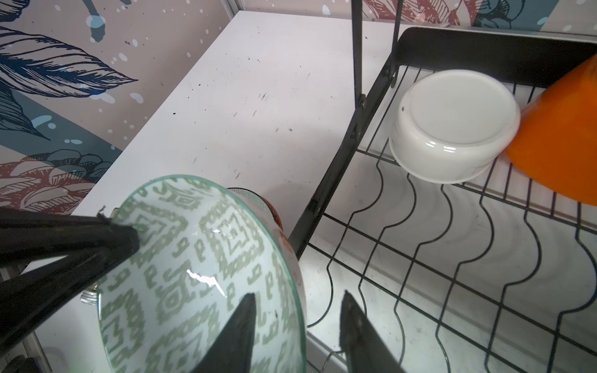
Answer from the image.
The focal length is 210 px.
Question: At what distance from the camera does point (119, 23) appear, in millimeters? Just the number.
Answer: 415

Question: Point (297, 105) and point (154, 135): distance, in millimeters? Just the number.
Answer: 305

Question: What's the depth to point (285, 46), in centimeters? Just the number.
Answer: 43.4

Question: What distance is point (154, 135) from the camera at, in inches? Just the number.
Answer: 17.0

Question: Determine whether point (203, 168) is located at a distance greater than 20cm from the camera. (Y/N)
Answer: Y

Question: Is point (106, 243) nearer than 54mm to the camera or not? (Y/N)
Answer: N

